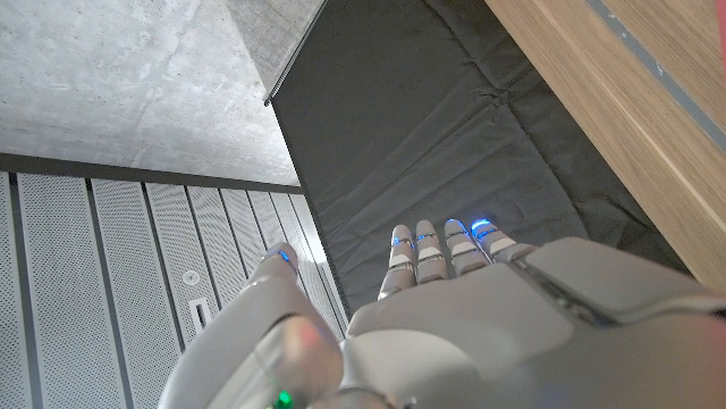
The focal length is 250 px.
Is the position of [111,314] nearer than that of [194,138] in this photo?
Yes

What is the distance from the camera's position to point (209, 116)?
4.158ft

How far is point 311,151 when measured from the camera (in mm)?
1105

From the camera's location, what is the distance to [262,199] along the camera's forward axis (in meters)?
1.922

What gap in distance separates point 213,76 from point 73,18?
40.9 cm

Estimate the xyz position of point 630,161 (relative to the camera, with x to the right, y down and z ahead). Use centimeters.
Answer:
(42.5, -8.1, 40.2)

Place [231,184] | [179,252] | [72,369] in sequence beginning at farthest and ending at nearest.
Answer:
[231,184] → [179,252] → [72,369]

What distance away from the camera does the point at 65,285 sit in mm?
931

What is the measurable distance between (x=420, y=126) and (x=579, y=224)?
18.54 inches

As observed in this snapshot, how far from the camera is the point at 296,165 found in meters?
1.167

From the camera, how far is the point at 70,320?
0.901m

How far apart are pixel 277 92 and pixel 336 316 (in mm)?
1434

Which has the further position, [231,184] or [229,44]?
[231,184]

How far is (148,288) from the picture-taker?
1.125 metres

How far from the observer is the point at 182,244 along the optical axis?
132.3 cm

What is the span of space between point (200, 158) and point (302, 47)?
2.822 ft

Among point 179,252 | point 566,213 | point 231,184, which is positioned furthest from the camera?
point 231,184

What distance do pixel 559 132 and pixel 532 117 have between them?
0.220ft

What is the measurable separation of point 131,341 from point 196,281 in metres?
0.337

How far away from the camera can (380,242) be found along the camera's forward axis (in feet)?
2.953

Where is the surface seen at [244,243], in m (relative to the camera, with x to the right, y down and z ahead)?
(-0.771, 0.158, 1.619)

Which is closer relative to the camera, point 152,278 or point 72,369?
point 72,369

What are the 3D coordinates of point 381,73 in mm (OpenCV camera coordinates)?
(60, -455, 868)
